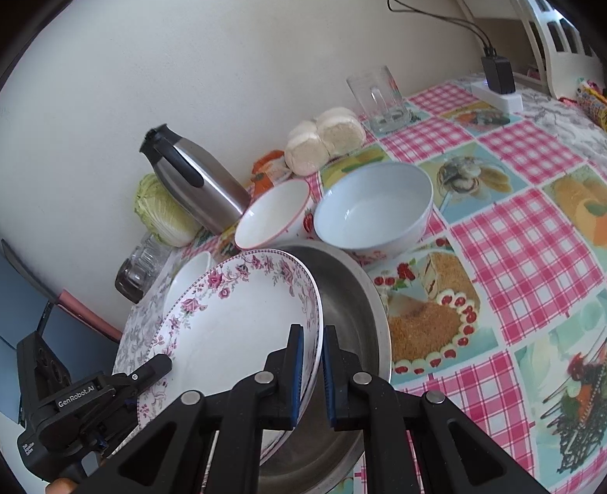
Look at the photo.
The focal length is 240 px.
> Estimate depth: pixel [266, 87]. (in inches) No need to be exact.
About 19 inches.
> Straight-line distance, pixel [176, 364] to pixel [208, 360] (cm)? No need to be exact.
About 4 centimetres.
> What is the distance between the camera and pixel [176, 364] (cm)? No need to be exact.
About 18 centimetres.
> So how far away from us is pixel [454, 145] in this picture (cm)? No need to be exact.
About 26 centimetres.
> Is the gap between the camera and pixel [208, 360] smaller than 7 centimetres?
Nope.
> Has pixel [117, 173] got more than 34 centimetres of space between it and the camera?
Yep.
